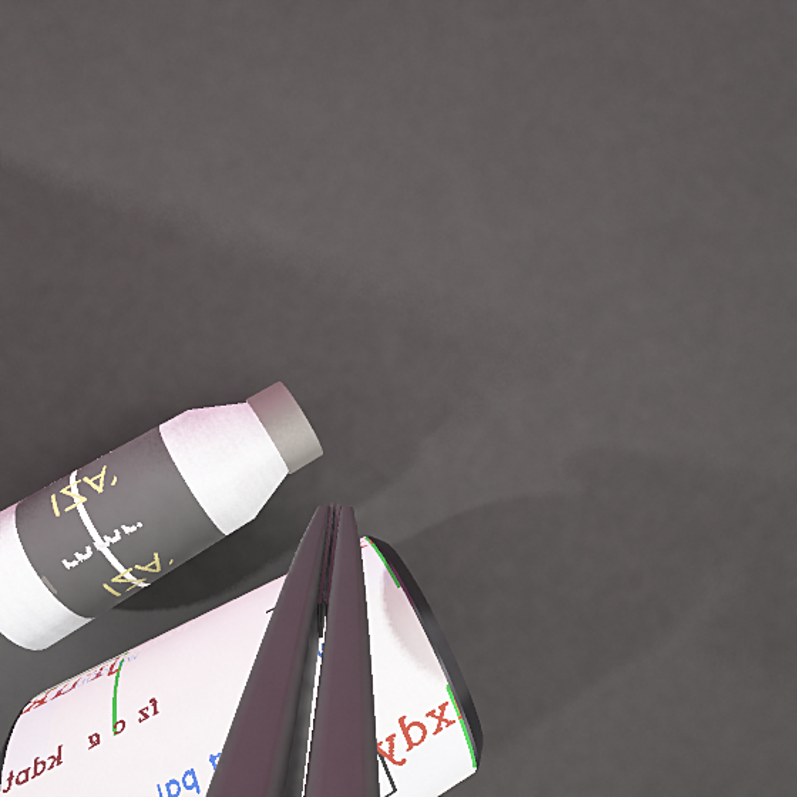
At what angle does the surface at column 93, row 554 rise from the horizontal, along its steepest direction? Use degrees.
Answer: approximately 14°
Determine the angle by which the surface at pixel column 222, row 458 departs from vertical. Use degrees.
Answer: approximately 68°
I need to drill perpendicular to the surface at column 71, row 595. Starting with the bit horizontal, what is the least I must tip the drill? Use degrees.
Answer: approximately 55°
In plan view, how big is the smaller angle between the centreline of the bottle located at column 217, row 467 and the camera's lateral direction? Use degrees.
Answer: approximately 32°
